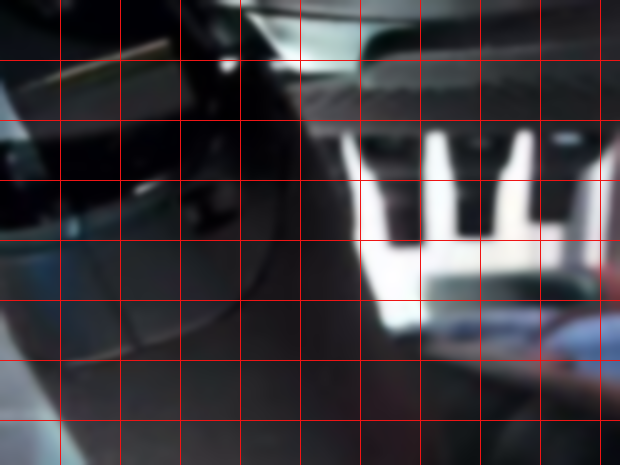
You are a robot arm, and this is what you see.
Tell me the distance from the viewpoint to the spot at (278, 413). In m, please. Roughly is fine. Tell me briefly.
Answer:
The spot at (278, 413) is at a depth of 0.06 m.
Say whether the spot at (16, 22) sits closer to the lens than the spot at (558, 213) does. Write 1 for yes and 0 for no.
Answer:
1
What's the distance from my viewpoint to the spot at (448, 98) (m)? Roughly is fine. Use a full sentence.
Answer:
From the viewpoint of this photo, the spot at (448, 98) is 0.08 m away.
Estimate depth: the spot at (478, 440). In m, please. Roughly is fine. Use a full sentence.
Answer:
The estimated depth of the spot at (478, 440) from the camera is 0.09 m.
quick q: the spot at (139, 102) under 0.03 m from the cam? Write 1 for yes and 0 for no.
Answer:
0
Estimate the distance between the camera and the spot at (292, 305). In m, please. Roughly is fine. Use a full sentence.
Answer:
The estimated depth of the spot at (292, 305) from the camera is 0.07 m.
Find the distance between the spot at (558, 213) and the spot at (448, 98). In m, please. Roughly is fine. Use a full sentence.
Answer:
As the crow flies, the spot at (558, 213) to the spot at (448, 98) is 0.08 m.
